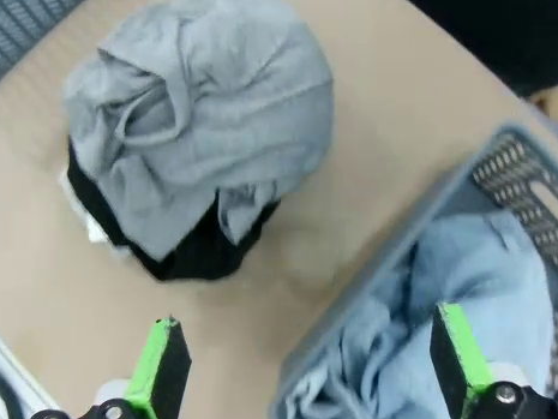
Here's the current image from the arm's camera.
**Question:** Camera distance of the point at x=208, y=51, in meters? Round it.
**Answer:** 0.31 m

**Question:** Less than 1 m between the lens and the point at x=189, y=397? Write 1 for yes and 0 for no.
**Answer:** 1

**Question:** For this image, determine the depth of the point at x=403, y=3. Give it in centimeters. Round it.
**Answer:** 47 cm

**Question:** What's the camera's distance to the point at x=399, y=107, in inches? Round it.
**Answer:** 17 in

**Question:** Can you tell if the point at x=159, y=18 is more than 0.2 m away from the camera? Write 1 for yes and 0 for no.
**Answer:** 1

